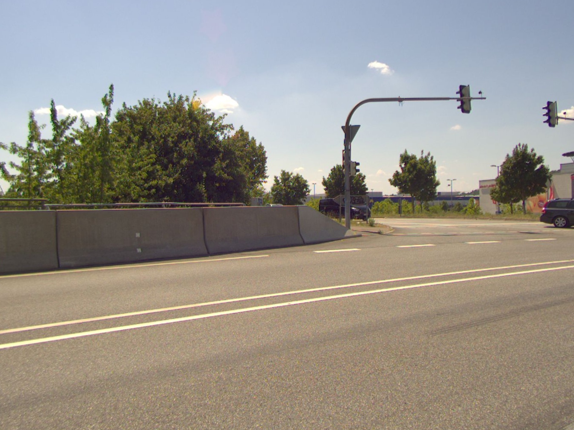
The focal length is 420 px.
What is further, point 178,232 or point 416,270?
point 178,232

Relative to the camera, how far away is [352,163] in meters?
18.9

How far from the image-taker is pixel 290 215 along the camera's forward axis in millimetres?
13032

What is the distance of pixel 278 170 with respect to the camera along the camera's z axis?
76.1 metres

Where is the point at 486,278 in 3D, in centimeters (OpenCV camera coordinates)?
(346, 106, 775)

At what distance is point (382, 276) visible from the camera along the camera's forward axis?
7.79m

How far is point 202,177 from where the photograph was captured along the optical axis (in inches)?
740

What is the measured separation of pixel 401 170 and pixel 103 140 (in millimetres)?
46741

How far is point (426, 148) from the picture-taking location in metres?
55.9

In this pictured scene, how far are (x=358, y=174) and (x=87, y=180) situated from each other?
59.0 meters

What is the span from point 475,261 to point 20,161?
12.7 meters

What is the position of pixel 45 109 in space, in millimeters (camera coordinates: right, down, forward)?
(-7624, -3202, 12580)

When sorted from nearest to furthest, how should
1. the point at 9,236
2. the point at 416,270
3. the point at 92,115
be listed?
the point at 9,236
the point at 416,270
the point at 92,115

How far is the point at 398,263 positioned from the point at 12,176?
11.0m

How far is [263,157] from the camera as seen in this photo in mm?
38590

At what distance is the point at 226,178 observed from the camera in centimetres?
1901

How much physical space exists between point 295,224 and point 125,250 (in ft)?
18.4

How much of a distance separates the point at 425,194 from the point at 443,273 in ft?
194

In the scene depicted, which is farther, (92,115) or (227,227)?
(92,115)

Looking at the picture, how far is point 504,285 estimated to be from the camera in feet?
23.7

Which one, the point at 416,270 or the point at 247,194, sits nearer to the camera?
the point at 416,270

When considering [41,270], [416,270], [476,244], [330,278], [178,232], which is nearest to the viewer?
[41,270]

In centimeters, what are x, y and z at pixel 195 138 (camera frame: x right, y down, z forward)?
(-427, -343, 1914)
